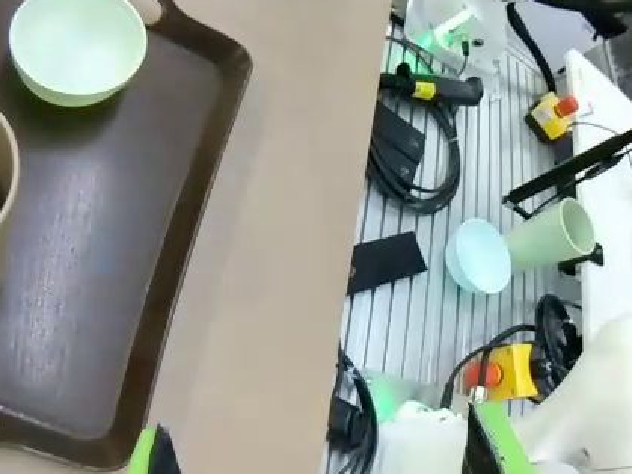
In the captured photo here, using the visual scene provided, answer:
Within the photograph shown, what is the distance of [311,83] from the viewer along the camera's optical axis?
56.9 cm

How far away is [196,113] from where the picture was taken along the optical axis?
481mm

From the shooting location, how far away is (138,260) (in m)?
0.411

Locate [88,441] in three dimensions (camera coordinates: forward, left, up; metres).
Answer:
(0.346, 0.163, -0.143)

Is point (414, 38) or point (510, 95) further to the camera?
point (510, 95)

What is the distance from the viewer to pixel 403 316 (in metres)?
0.717

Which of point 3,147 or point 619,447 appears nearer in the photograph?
point 3,147

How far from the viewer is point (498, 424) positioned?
127 mm

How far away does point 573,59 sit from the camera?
114.6 centimetres

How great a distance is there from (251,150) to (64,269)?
0.207 metres

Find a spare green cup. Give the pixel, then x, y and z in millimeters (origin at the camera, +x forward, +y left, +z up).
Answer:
[555,234], at (722, -338, 3)

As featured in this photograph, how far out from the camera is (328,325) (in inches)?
19.13

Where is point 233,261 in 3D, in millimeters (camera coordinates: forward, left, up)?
(459, 70, -21)

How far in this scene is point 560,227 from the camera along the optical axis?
71.1 centimetres

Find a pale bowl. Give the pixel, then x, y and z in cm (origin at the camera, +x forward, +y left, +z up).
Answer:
(478, 257), at (76.1, -23.3, -2.9)

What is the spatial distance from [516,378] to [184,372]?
473mm

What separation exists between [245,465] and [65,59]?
363 mm

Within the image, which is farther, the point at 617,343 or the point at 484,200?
the point at 484,200

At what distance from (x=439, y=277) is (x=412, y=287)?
56 millimetres
